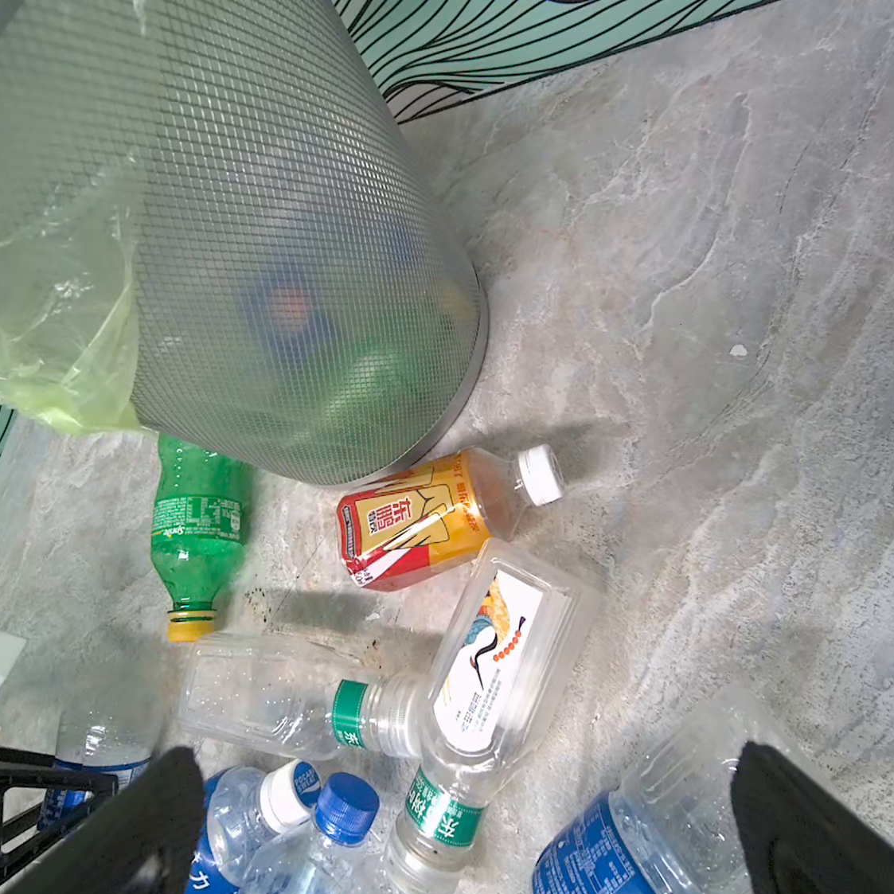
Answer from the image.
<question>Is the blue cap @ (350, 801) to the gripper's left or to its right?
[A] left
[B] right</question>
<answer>A</answer>
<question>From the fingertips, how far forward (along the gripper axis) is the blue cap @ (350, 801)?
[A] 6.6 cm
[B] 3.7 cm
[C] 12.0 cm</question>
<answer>C</answer>
